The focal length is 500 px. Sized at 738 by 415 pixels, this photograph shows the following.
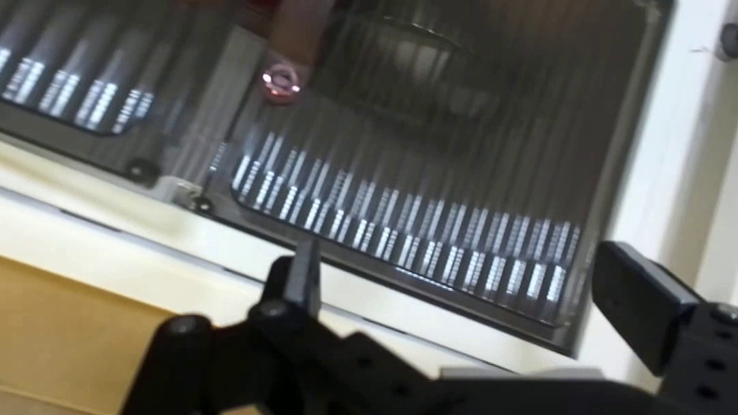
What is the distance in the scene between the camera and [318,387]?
0.09 meters

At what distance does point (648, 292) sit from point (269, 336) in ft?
0.32

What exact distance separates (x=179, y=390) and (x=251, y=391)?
0.03 metres

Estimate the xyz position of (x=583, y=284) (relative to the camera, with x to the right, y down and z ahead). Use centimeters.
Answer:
(12.3, 4.4, 28.9)

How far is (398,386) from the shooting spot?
86 mm

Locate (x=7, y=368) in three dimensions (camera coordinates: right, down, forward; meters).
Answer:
(-0.157, 0.070, 0.215)

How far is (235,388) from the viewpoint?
111 millimetres

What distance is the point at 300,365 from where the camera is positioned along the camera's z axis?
0.320ft

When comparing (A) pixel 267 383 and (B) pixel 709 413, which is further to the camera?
(A) pixel 267 383

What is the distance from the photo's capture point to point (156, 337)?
105 millimetres

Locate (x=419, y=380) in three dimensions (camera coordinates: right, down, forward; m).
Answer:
(0.009, 0.030, 0.088)

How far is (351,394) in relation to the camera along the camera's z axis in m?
0.09

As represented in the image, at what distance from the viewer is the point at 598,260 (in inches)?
6.34

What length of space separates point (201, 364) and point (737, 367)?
99 millimetres

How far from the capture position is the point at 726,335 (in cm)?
10.9

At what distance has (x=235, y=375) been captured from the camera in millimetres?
110

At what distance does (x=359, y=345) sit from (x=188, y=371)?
1.29 inches

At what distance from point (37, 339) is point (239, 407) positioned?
15.8 centimetres
